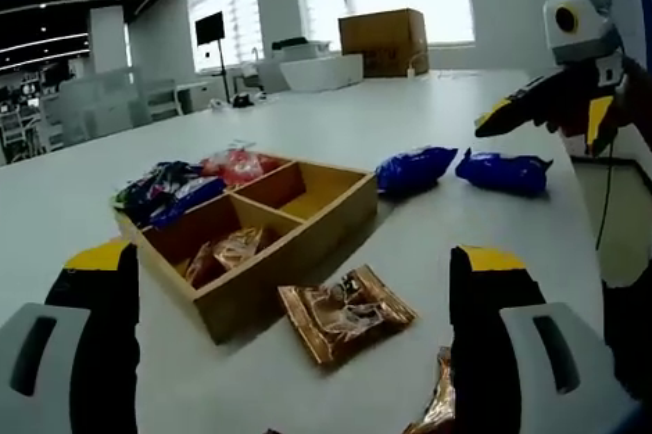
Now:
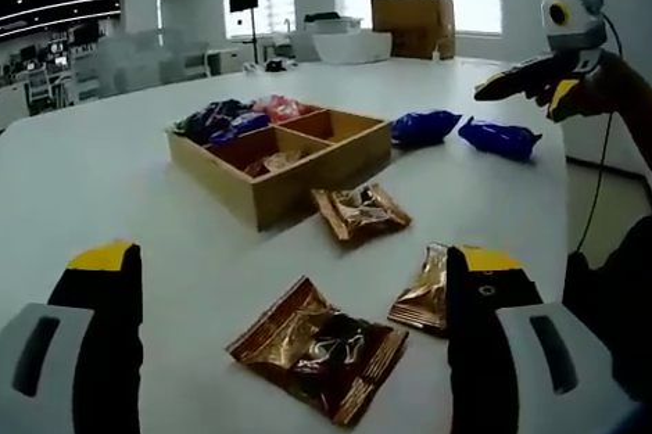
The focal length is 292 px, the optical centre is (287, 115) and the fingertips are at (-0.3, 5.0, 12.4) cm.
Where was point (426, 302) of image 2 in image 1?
out of view
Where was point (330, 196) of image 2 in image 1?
[304, 295]
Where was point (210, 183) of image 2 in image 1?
[157, 276]
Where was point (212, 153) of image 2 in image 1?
[151, 241]
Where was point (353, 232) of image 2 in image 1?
[336, 350]
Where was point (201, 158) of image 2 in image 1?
[142, 246]
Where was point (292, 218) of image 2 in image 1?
[257, 323]
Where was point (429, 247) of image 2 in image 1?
[440, 357]
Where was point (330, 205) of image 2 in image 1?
[304, 311]
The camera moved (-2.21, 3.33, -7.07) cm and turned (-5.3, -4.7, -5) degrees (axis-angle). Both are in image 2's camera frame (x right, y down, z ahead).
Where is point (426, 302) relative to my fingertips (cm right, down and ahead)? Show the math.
Match in image 1: out of view, so can't triangulate
Estimated depth ≈ 12.9 cm
Right of the camera ≈ 8.1 cm
Down from the camera ≈ 10.9 cm
Offset = (right, down, depth) − fingertips = (8.1, 10.9, 12.9) − (-0.3, 5.0, 12.4) = (8.4, 5.9, 0.5) cm
If I closed now, would that point be between the fingertips? no
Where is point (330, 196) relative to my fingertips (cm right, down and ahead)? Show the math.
Match in image 1: (304, 295)
Lens distortion: too large to triangulate
Estimated depth ≈ 24.4 cm
Right of the camera ≈ 3.7 cm
Down from the camera ≈ 7.0 cm
Offset = (right, down, depth) − fingertips = (3.7, 7.0, 24.4) − (-0.3, 5.0, 12.4) = (4.0, 2.0, 12.0) cm
If I closed now, would that point be between the fingertips? no
